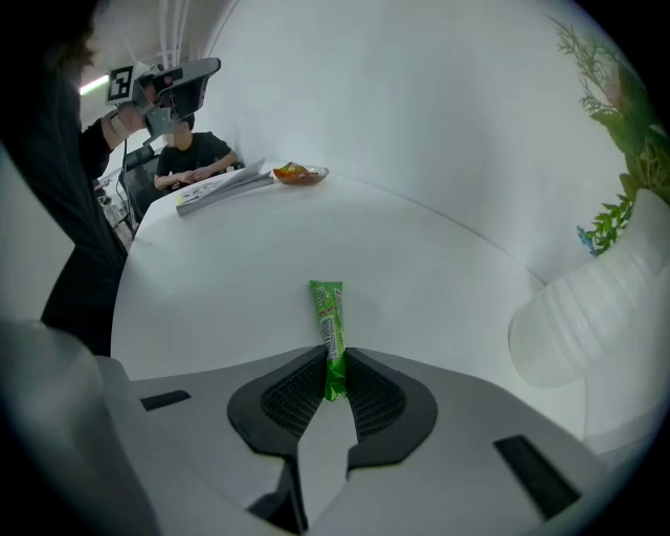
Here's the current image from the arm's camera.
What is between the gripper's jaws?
The gripper's jaws are around one end of a slim green packet.
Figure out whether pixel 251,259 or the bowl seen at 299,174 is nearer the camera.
pixel 251,259
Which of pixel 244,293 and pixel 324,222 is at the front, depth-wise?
pixel 244,293
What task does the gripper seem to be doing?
It seems to be picking up or putting down a small green packet on the white table.
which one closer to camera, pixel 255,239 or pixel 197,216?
pixel 255,239
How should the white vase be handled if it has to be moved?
Gently, keeping it upright
